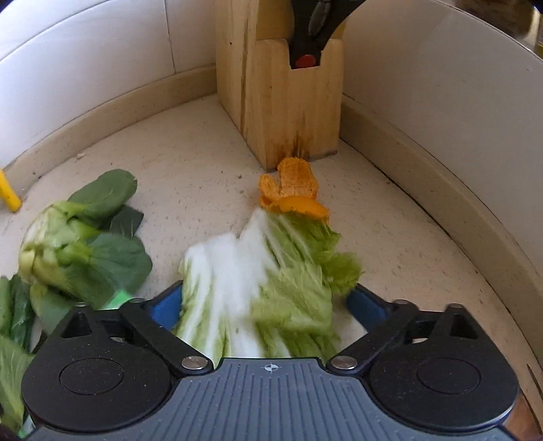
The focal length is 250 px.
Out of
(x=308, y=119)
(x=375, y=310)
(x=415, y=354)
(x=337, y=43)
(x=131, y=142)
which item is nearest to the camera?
(x=415, y=354)

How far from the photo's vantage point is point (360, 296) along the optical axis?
118mm

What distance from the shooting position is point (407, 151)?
0.169 meters

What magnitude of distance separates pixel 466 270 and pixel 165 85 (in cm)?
35.7

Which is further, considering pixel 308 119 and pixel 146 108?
pixel 146 108

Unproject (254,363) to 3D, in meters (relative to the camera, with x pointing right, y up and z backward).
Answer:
(-0.005, -0.035, -0.063)

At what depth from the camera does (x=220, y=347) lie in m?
0.113

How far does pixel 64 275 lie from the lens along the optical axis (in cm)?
11.0

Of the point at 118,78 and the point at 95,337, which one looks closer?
the point at 95,337

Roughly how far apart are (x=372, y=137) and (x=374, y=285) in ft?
0.405

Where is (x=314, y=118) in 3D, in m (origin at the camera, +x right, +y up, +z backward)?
(0.030, 0.085, -0.171)

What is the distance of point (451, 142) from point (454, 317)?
0.427 ft

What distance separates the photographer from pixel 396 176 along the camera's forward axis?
19.0cm

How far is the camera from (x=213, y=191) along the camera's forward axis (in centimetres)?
19.3

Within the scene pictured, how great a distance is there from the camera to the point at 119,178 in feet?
0.561

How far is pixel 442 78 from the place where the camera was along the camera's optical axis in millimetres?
120

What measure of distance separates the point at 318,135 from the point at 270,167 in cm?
4.6

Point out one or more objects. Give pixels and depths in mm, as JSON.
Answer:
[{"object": "bok choy", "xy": [68, 248], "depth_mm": 113}, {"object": "blurred napa leaf", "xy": [258, 271], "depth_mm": 140}, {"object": "peel", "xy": [292, 190], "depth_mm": 170}]
